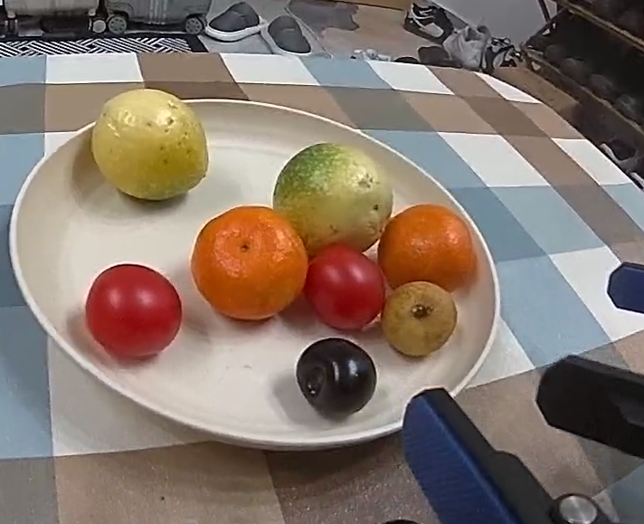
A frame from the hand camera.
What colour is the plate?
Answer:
The plate is off-white.
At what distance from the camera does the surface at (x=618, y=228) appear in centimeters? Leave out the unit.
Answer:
35.9
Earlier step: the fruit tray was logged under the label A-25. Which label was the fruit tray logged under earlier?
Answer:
The fruit tray was logged under the label A-25.
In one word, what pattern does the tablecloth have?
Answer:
Checkered
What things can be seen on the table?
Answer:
A plate, assorted fruit and a tablecloth.
